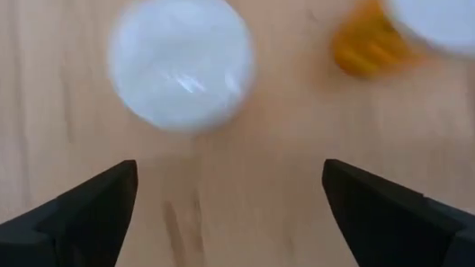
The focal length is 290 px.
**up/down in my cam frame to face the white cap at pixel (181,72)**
Up, toward the white cap at pixel (181,72).

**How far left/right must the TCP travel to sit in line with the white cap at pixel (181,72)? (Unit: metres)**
That's 0.020 metres to the left.

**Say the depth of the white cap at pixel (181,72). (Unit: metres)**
About 0.092 metres from the camera.

